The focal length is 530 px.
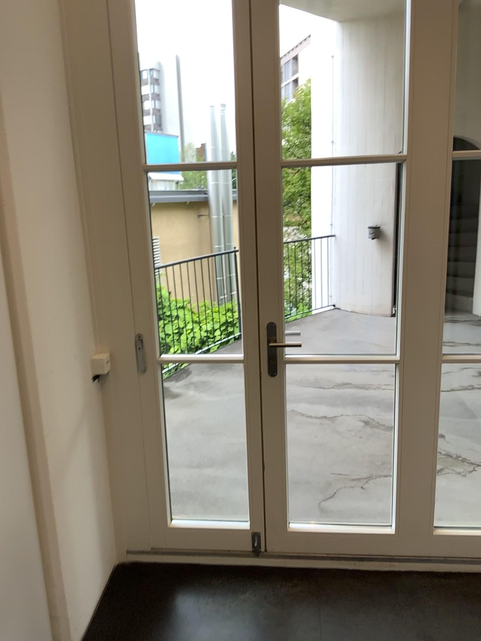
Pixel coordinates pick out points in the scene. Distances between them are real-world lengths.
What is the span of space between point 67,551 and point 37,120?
149 centimetres

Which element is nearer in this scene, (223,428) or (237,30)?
(237,30)

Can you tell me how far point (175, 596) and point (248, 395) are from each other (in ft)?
2.88

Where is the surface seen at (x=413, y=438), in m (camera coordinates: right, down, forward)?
(0.71, 0.51, 2.18)

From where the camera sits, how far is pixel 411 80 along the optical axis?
1903 mm

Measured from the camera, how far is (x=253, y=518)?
7.76ft

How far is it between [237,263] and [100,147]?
69 cm

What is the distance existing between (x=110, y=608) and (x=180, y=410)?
1.73m

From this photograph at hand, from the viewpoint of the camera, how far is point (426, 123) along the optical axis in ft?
6.34

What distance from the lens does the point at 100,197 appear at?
82.9 inches

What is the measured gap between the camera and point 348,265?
4777 millimetres

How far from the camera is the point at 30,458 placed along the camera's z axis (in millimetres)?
1737

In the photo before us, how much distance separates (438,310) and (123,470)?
149 centimetres

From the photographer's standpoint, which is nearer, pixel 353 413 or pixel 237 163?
pixel 237 163

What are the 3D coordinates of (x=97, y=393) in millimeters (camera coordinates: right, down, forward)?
(-595, 335, 2242)

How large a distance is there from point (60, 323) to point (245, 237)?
759mm

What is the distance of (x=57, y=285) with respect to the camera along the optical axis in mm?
1860

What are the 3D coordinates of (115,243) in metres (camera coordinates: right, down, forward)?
(-0.50, -0.28, 2.14)

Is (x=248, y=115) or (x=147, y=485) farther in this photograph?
(x=147, y=485)

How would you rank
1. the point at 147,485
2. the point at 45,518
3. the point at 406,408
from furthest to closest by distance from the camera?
the point at 147,485, the point at 406,408, the point at 45,518

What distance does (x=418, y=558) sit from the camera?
2307 millimetres

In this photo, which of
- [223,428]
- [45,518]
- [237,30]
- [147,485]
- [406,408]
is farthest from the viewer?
[223,428]

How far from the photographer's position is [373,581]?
89.2 inches
